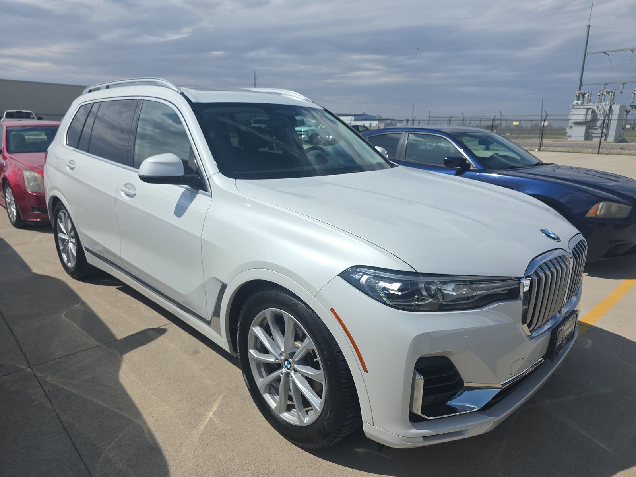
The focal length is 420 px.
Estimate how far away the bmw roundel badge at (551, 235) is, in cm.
194.7
